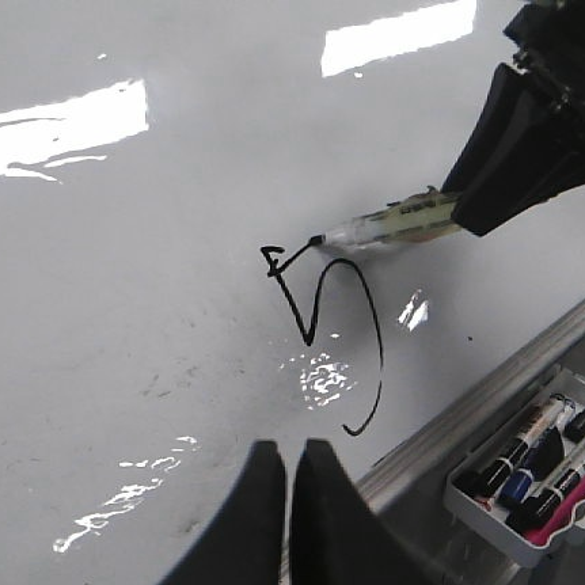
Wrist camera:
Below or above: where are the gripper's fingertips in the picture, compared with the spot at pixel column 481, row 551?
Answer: Above.
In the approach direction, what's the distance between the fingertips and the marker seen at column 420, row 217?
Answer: 24.0 cm.
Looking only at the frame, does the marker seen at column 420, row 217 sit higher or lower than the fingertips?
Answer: Higher.
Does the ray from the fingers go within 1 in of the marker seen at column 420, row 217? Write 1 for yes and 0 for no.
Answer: 0
